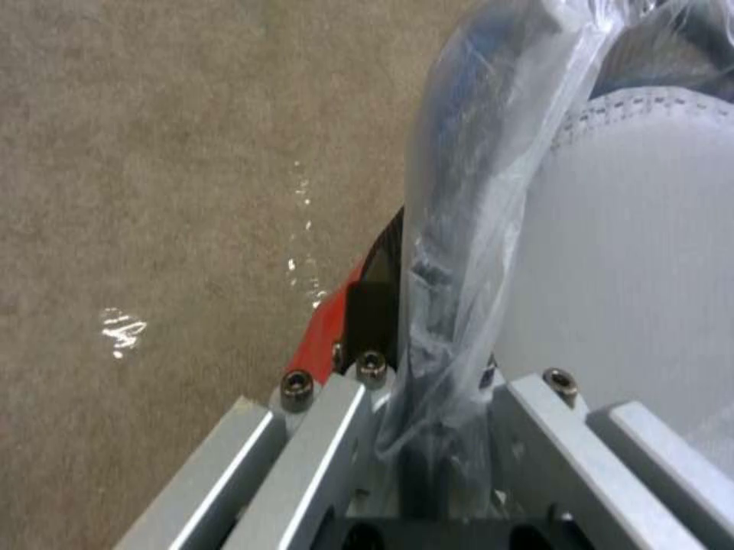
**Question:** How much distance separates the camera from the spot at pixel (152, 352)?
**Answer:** Somewhere near 376 mm.

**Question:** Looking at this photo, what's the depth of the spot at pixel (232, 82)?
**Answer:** The spot at pixel (232, 82) sits about 547 mm away.

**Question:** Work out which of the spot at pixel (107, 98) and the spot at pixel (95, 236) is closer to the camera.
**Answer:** The spot at pixel (95, 236) is closer.

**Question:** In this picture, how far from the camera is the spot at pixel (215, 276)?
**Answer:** About 424 mm from the camera.

